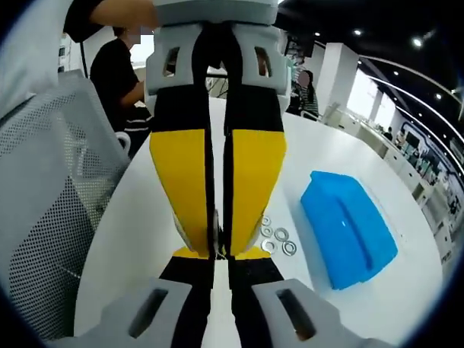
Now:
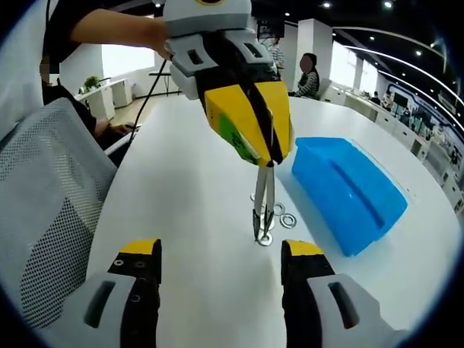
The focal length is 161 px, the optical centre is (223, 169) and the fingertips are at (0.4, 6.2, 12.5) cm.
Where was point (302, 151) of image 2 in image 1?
[314, 184]
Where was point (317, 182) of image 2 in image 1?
[321, 215]
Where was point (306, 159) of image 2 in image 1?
[316, 192]
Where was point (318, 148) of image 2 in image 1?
[328, 183]
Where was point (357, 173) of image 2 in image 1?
[358, 212]
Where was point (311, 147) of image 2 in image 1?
[323, 181]
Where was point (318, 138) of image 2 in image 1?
[331, 174]
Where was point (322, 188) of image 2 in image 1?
[326, 223]
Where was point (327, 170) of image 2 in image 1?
[332, 205]
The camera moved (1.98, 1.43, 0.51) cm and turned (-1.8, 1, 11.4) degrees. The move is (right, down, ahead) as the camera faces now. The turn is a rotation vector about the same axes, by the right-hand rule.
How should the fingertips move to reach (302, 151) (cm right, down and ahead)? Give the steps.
Match in image 1: (314, 184)
Lens distortion: too large to triangulate
Estimated depth ≈ 19.1 cm
Right of the camera ≈ 10.3 cm
Down from the camera ≈ -2.2 cm
From the fingertips = (right, down, depth) − fingertips = (10.3, -2.2, 19.1) − (0.4, 6.2, 12.5) = (9.9, -8.4, 6.6) cm
Between the fingers? no
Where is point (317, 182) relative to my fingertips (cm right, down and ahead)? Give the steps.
Match in image 1: (321, 215)
Lens distortion: too large to triangulate
Estimated depth ≈ 17.0 cm
Right of the camera ≈ 11.4 cm
Down from the camera ≈ 1.6 cm
From the fingertips = (right, down, depth) − fingertips = (11.4, 1.6, 17.0) − (0.4, 6.2, 12.5) = (11.0, -4.6, 4.5) cm
Between the fingers? no
